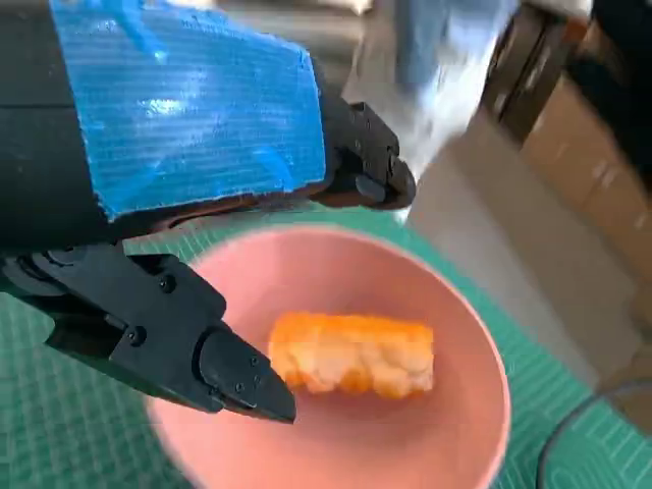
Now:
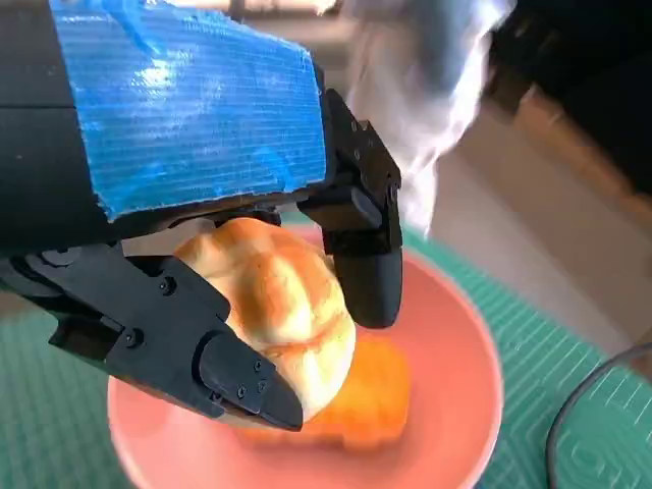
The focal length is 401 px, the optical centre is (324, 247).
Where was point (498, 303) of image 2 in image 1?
[498, 326]
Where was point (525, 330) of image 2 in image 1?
[520, 356]
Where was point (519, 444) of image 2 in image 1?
[504, 461]
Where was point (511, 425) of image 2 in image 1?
hidden
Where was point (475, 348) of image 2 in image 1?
[484, 367]
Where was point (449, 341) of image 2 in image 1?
[459, 357]
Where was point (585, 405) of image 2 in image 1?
[568, 434]
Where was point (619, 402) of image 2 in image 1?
[599, 436]
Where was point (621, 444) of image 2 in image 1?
[597, 474]
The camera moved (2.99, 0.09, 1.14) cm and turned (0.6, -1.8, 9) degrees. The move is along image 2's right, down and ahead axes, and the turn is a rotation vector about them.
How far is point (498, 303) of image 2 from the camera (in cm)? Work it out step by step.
Match in image 1: (498, 326)
Lens distortion: small
Without the rotation = (498, 326) rotated by (-0.6, 1.8, -9) degrees = (524, 302)
Shift in x = 524 - 498 = 26 px
Pixels from centre = 524 - 324 = 200 px
Depth = (focal length * move right - pixels from centre * move ahead) / shift = (401 * 2.99 - 200 * 1.14) / 26 = (1198.99 - 228) / 26 = 970.99 / 26 = 37.3 cm
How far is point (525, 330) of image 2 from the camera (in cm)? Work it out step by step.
Match in image 1: (520, 356)
Lens distortion: small
Without the rotation = (520, 356) rotated by (-0.6, 1.8, -9) degrees = (552, 329)
Shift in x = 552 - 525 = 27 px
Pixels from centre = 552 - 324 = 228 px
Depth = (focal length * move right - pixels from centre * move ahead) / shift = (401 * 2.99 - 228 * 1.14) / 27 = (1198.99 - 259.92) / 27 = 939.07 / 27 = 34.8 cm
